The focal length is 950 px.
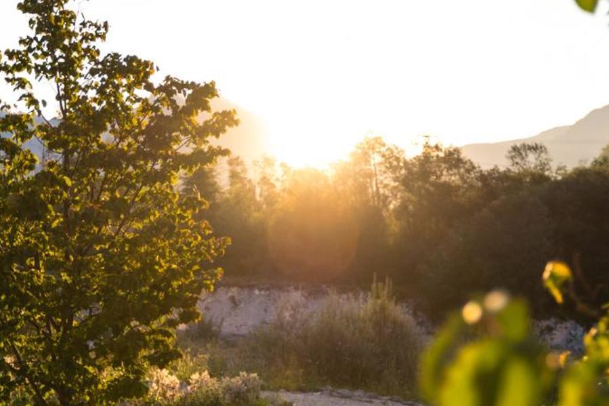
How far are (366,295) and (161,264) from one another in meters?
15.3

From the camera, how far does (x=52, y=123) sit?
15.7ft

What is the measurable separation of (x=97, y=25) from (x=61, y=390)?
1.81 m

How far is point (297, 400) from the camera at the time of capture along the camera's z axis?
10.9m

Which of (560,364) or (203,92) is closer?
(560,364)

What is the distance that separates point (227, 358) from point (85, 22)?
875 centimetres

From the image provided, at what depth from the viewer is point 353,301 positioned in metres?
16.7

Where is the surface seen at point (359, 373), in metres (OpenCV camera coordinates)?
(0.74, 2.29, 12.57)

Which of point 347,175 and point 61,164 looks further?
point 347,175

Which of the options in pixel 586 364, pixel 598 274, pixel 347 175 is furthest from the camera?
pixel 347 175

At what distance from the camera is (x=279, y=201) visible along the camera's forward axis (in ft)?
82.4

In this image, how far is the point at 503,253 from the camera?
1850 cm

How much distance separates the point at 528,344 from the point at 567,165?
23002 mm

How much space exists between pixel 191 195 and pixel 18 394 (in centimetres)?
140

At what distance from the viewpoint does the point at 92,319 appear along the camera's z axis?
4.48 metres

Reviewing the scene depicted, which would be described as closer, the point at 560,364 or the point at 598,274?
the point at 560,364

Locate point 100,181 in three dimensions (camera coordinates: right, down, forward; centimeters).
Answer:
(-105, -11, 492)

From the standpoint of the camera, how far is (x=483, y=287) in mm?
18451

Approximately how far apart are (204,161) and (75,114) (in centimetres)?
65

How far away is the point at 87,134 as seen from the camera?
4627mm

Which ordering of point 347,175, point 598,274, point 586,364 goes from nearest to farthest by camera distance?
point 586,364 < point 598,274 < point 347,175

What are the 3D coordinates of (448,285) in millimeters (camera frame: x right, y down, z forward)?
(2871, 1659, 18901)

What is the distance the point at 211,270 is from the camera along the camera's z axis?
489 centimetres
